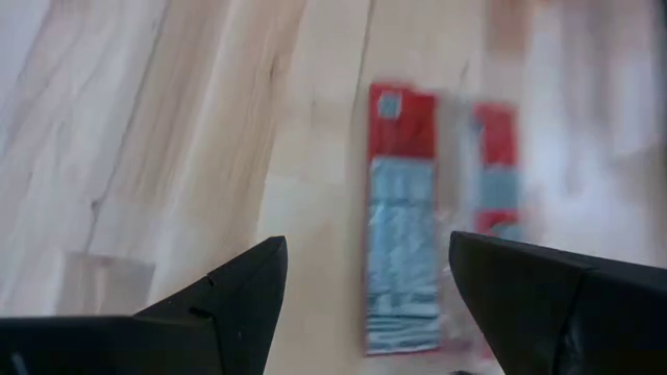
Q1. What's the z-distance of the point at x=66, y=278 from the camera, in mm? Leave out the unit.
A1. 158

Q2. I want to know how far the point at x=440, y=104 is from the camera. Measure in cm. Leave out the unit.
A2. 25.3

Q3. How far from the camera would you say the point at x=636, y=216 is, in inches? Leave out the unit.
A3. 11.5

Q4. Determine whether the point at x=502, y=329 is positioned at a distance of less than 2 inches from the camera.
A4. nope

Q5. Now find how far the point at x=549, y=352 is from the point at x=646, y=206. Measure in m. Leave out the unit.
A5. 0.333

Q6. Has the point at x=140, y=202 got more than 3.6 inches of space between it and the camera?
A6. yep

